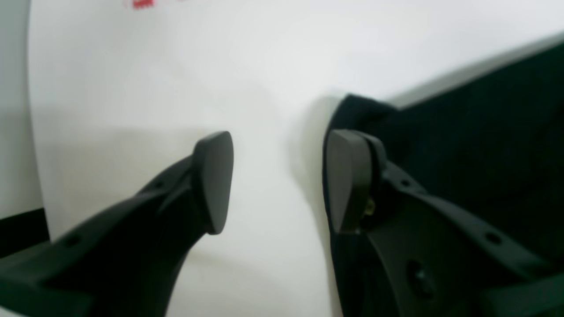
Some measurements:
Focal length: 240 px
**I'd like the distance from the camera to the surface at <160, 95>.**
Approximately 8.7 in.

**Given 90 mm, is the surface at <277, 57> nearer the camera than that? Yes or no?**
no

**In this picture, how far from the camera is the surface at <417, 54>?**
6.7 in from the camera.

